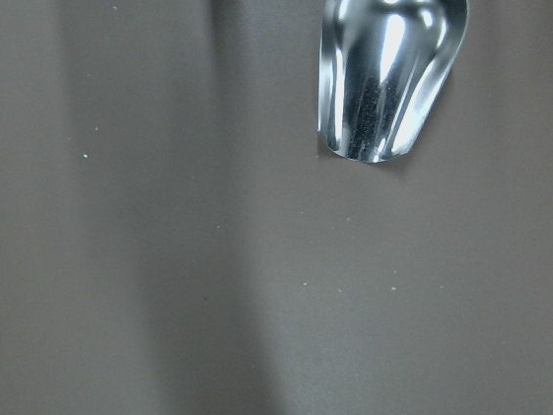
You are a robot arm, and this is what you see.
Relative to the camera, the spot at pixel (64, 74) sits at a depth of 35 cm.
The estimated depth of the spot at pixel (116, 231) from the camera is 36 cm.
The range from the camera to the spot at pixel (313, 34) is 35 cm.
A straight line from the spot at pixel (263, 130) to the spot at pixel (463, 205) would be 16 cm long.
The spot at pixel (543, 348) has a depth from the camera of 35 cm.
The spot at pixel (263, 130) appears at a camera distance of 35 cm.
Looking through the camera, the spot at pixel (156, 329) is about 36 cm away.
